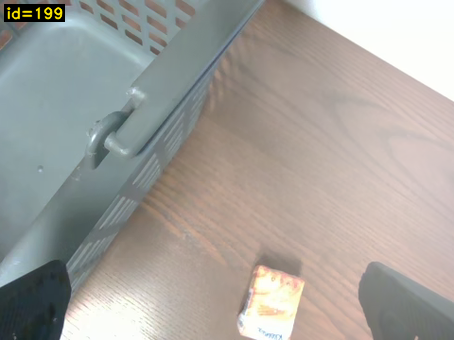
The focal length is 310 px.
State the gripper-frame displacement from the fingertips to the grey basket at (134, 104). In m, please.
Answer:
To bring the fingertips to the grey basket at (134, 104), the gripper must move 0.042 m to the left, 0.031 m up and 0.096 m forward.
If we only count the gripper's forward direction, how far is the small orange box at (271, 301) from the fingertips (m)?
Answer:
For the fingertips to be even with the small orange box at (271, 301), the arm must advance 0.160 m.
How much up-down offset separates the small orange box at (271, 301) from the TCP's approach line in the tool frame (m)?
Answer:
Viewed through the wrist-mounted camera, the small orange box at (271, 301) is displaced vertically from the gripper's boresight by 0.196 m down.
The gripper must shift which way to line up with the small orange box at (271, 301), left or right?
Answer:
Compared with the jaws, the small orange box at (271, 301) is off to the right.
